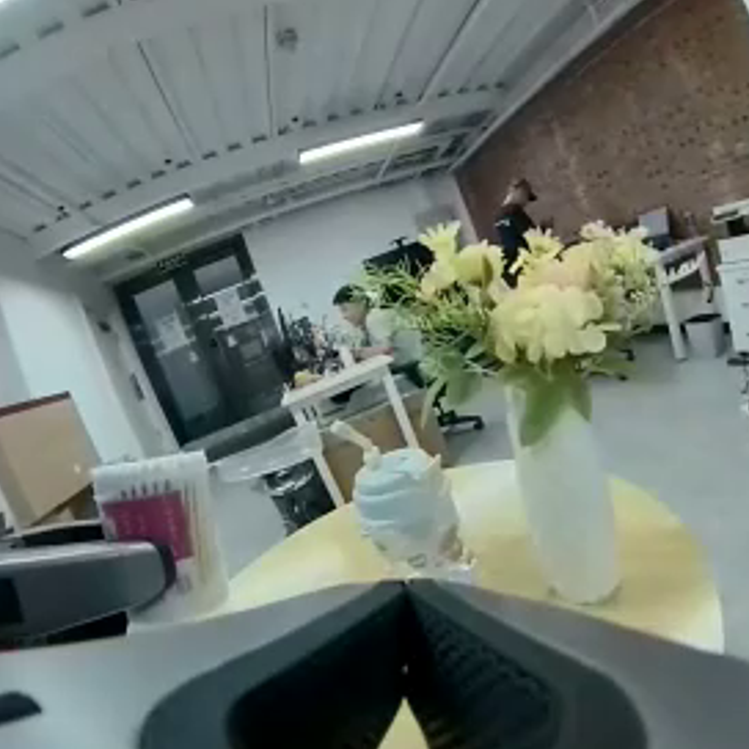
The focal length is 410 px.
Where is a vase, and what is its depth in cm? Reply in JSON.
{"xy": [563, 477], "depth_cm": 28.8}
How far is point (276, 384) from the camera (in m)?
4.639
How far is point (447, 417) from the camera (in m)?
2.945
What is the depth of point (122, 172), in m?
2.869
